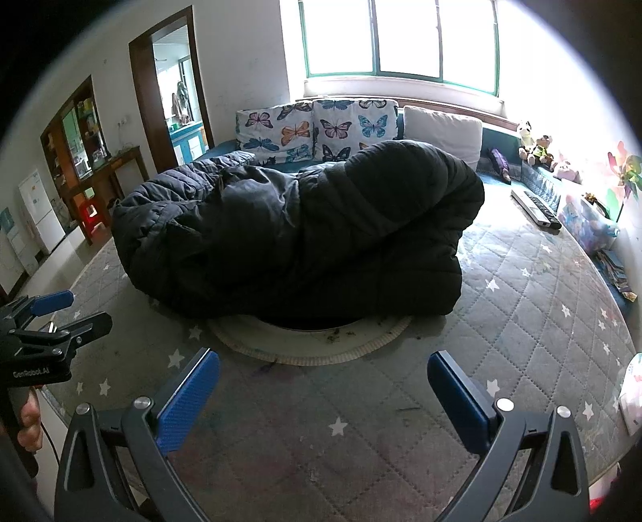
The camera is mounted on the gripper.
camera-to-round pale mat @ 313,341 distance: 21.4cm.
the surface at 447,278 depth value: 19.5cm.
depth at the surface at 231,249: 17.3cm.
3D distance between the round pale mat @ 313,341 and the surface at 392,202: 13.4cm.
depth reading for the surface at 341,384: 18.3cm.
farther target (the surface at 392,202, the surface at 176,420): The surface at 392,202.
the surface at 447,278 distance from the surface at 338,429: 15.1cm.
